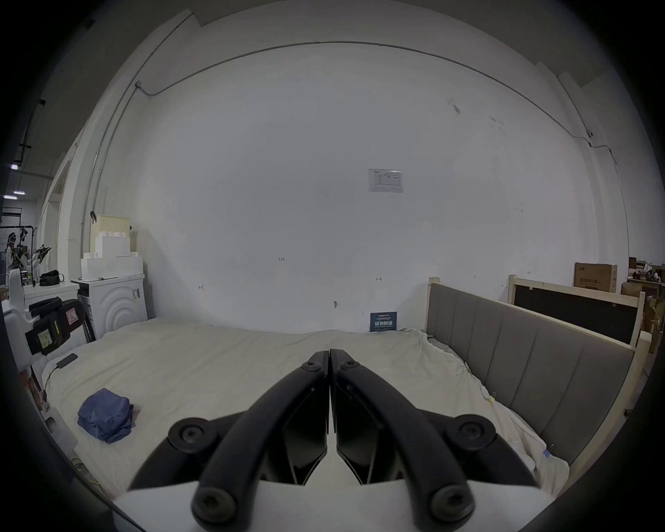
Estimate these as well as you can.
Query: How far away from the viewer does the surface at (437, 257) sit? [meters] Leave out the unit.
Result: 1.195
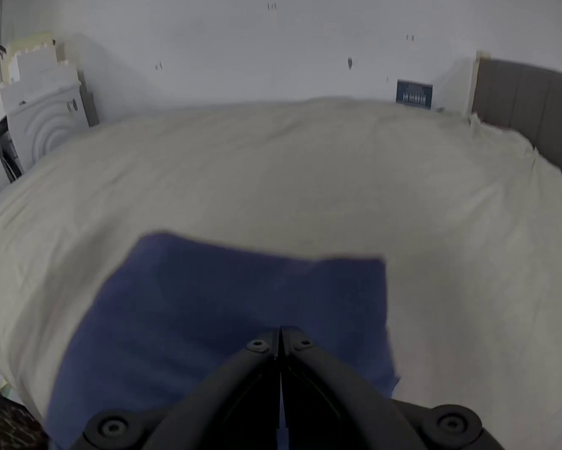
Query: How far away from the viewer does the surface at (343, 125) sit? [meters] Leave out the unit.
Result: 0.557
